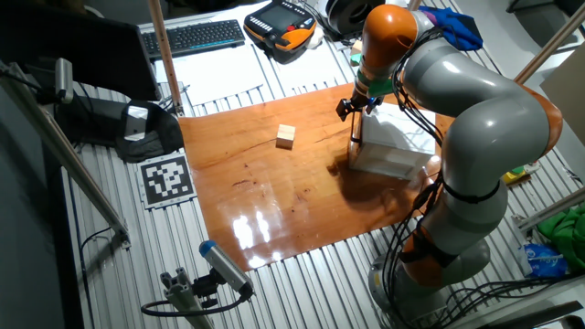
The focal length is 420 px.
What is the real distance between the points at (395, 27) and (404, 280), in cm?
59.6
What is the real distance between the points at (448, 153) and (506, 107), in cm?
12.4
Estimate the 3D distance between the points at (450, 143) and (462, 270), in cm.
36.9
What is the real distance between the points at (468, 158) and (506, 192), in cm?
17.3
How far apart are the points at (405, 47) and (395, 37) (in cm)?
4.3
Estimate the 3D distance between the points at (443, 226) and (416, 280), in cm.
16.2
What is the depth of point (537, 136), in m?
0.707
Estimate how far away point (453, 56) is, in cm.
83.9
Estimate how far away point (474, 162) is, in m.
0.717
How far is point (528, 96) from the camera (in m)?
0.746
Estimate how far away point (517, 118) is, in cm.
70.8
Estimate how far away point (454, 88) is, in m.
0.822
